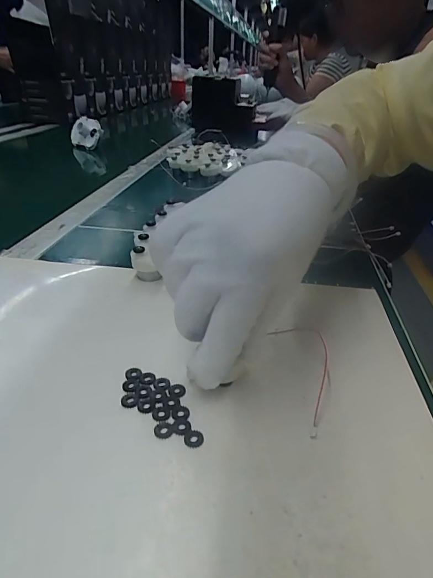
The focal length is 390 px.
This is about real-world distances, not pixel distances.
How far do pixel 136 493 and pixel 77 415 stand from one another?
0.066 metres

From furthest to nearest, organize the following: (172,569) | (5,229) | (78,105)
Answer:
1. (78,105)
2. (5,229)
3. (172,569)

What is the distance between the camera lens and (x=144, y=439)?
21.6 centimetres

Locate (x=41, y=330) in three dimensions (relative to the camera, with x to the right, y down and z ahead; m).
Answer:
(-0.130, 0.031, 0.290)

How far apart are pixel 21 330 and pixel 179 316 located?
0.134m

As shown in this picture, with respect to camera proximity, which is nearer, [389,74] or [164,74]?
[389,74]

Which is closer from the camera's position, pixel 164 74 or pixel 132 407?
pixel 132 407

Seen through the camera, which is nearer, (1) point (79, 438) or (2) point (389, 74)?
(1) point (79, 438)

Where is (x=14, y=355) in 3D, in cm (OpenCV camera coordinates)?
(-13.9, 4.6, 26.7)

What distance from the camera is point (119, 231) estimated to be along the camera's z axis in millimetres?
475

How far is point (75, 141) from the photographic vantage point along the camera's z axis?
890 mm

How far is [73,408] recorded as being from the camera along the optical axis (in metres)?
0.235

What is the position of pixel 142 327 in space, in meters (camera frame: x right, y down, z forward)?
(-0.058, 0.030, 0.304)

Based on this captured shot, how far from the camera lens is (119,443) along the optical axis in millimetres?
214

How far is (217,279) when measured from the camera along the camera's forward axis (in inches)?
8.18

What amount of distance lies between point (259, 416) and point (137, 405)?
7.4 cm

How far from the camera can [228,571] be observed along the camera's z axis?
0.534ft

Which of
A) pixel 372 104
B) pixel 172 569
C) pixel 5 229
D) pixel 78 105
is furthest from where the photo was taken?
pixel 78 105

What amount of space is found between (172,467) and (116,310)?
15.2 centimetres

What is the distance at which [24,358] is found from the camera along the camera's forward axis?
267 millimetres

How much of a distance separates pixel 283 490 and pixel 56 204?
3.669 ft

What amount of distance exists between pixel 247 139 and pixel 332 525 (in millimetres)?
1129

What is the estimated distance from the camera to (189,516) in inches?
7.11
